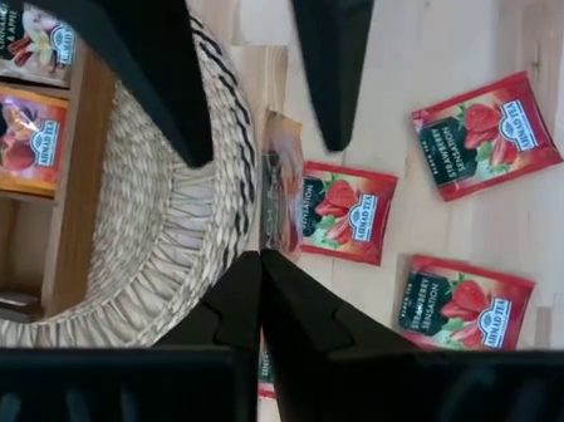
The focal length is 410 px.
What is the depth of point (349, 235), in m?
0.287
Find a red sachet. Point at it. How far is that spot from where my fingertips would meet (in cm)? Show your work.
Where the fingertips would meet: at (262, 270), depth ~ 11.0 cm
Red sachet: at (482, 133), depth ~ 26.7 cm
Forward = object depth - fingertip depth = 26.7 - 11.0 = 15.7 cm
Right of the fingertips ~ 16.0 cm
Down from the fingertips ~ -6.2 cm
Distance = sqrt(forward**2 + right**2 + down**2) = sqrt(15.7**2 + 16.0**2 + (-6.2)**2) = 23.3 cm
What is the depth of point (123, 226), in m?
0.326
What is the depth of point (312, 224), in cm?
29.3
